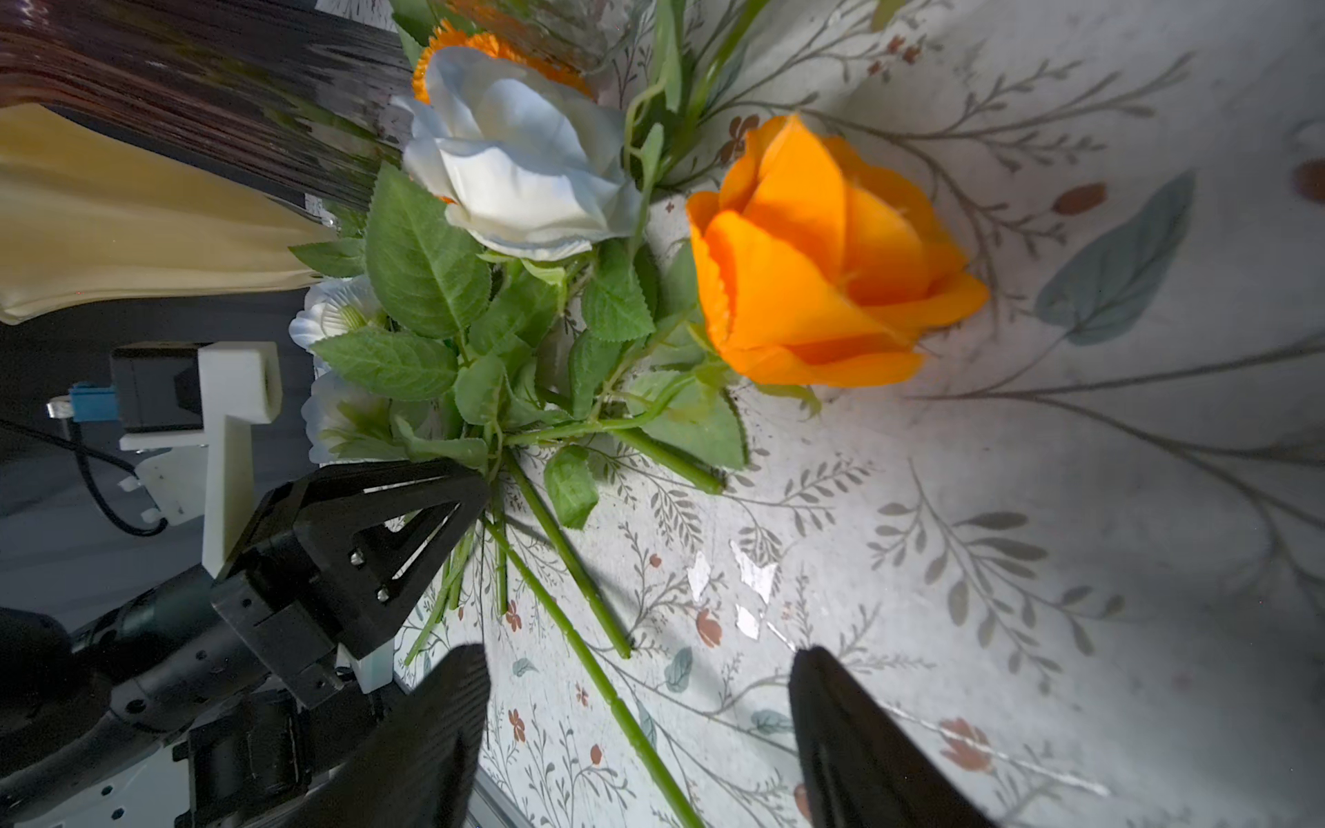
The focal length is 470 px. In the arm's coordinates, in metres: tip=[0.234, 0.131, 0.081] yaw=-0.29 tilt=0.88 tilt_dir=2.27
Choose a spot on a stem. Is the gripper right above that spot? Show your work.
Stem: at (591, 590)
Spot straight below the gripper: (811, 572)
Error right in the image ≈ -0.109 m
Error up in the image ≈ -0.037 m
Image right, in the arm's axes = (cos(yaw), sin(yaw)) = (cos(-0.29), sin(-0.29)) = (0.958, -0.286)
Image up, in the arm's axes = (-sin(yaw), cos(yaw)) = (0.286, 0.958)
Move = error right * image right + error up * image up = -0.109 * (0.958, -0.286) + (-0.037) * (0.286, 0.958) = (-0.115, -0.004) m
Target = tip + move = (0.234, 0.131) + (-0.115, -0.004) = (0.119, 0.127) m
Distance to move = sqrt((-0.115)^2 + (-0.004)^2) = 0.115 m
Lined up (within 0.02 m)? 0.115 >= 0.02, so no
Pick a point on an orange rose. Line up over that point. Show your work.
Orange rose: at (811, 257)
Spot straight below the gripper: (811, 572)
Error right in the image ≈ 0.020 m
Error up in the image ≈ 0.080 m
Image right, in the arm's axes = (cos(yaw), sin(yaw)) = (cos(-0.29), sin(-0.29)) = (0.958, -0.286)
Image up, in the arm's axes = (-sin(yaw), cos(yaw)) = (0.286, 0.958)
Move = error right * image right + error up * image up = 0.020 * (0.958, -0.286) + 0.080 * (0.286, 0.958) = (0.042, 0.071) m
Target = tip + move = (0.234, 0.131) + (0.042, 0.071) = (0.276, 0.202) m
Distance to move = sqrt(0.042^2 + 0.071^2) = 0.082 m
Lined up before moving (within 0.02 m)? 0.082 >= 0.02, so no
